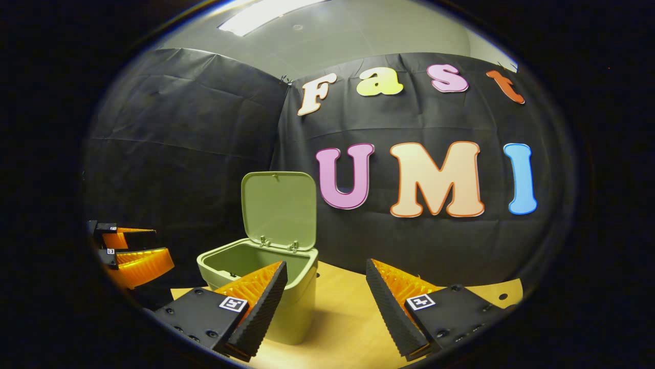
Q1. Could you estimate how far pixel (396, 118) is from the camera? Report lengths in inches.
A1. 23.3 inches.

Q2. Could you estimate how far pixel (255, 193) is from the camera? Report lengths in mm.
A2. 364 millimetres.

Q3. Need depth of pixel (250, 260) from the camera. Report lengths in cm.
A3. 35.4 centimetres.

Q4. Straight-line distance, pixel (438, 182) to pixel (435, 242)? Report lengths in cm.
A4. 25.1 centimetres.

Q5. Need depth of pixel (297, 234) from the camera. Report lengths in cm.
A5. 35.9 centimetres.

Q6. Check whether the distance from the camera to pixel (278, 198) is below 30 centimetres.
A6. No.

